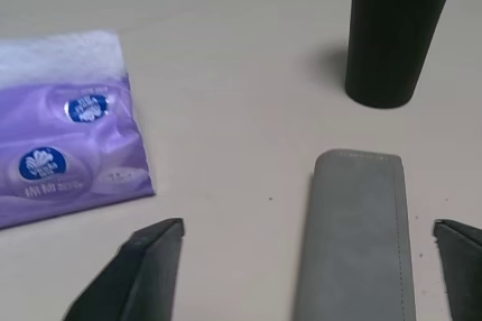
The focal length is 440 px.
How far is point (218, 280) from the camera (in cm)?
24.9
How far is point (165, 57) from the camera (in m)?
0.429
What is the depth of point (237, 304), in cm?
23.8
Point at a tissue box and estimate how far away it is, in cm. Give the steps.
Position in the image: (15, 155)
Edge pixels: (12, 74), (43, 218)
Size in pixels = sqrt((43 - 12)^2 + (218 - 74)^2) = 147 px
Physical size ≈ 8.7 cm
Distance from the camera = focal length * physical size / size in pixels = 440 * 8.7 / 147 = 26.0 cm
